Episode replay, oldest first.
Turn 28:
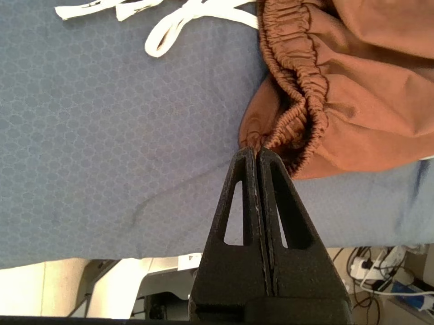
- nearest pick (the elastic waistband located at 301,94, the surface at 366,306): elastic waistband located at 301,94
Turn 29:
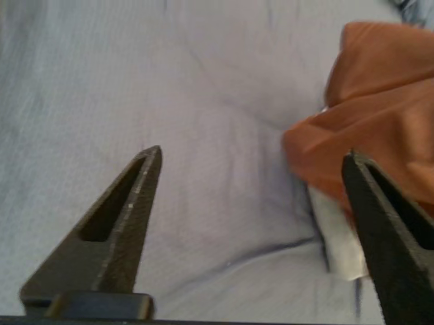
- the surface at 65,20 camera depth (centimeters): 39.4
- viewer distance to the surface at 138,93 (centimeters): 41.8
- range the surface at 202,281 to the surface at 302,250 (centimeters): 17.3
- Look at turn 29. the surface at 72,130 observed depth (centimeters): 36.0
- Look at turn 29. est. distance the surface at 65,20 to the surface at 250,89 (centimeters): 29.2
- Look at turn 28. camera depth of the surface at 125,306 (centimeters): 62.5
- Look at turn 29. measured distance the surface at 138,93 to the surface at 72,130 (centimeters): 10.3
